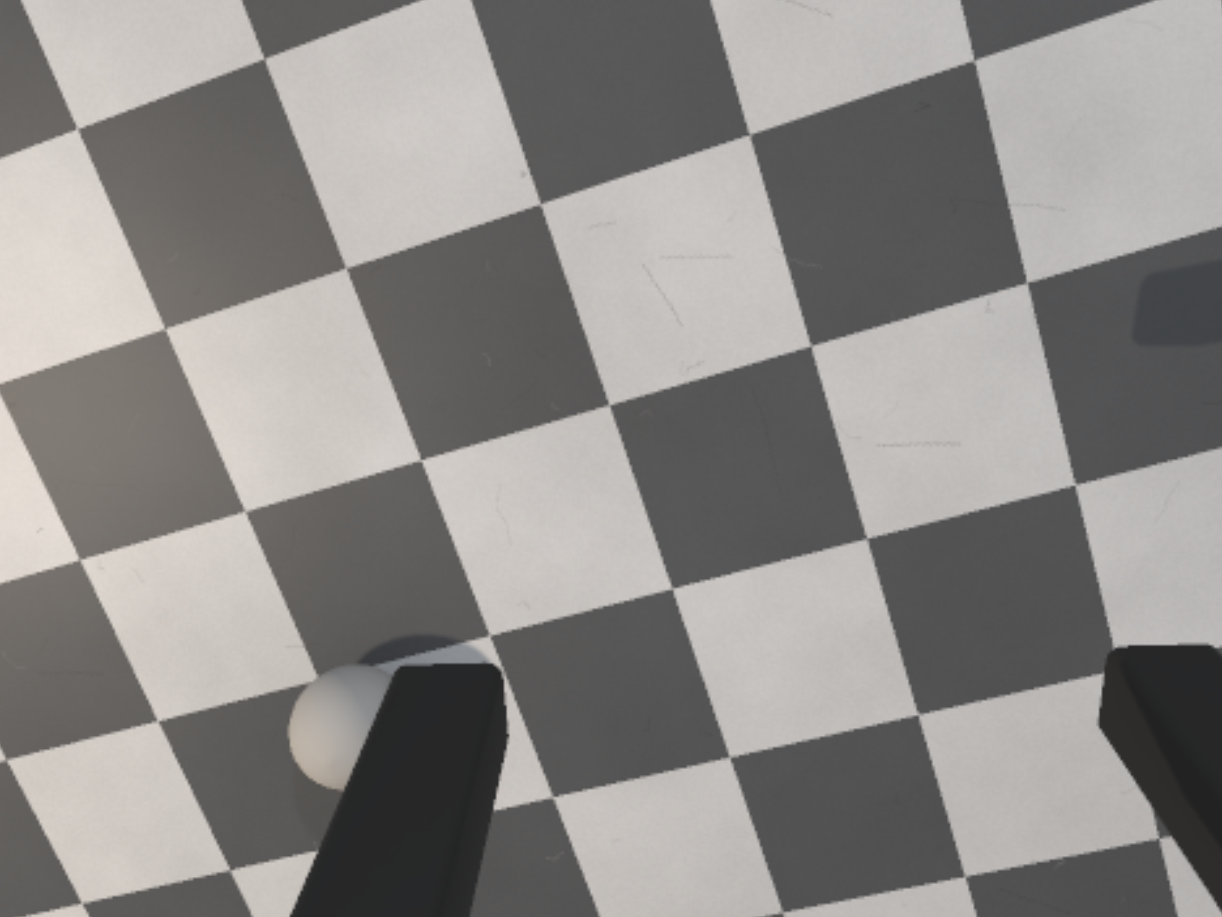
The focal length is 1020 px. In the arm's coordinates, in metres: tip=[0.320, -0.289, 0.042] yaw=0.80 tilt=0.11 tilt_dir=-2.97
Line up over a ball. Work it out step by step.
Ball: at (335, 722)
Where the gripper would land: (781, 448)
Error right in the image ≈ -0.092 m
Error up in the image ≈ -0.052 m
Image right, in the arm's axes = (cos(yaw), sin(yaw)) = (cos(0.80), sin(0.80)) = (0.697, 0.717)
Image up, in the arm's axes = (-sin(yaw), cos(yaw)) = (-0.717, 0.697)
Move = error right × image right + error up × image up = -0.092 × (0.697, 0.717) + (-0.052) × (-0.717, 0.697) = (-0.027, -0.102) m
Target = tip + move = (0.320, -0.289) + (-0.027, -0.102) = (0.293, -0.391) m
Length of the move = √((-0.027)² + (-0.102)²) = 0.106 m
Lined up before moving (within 0.02 m)? 0.106 ≥ 0.02, so no
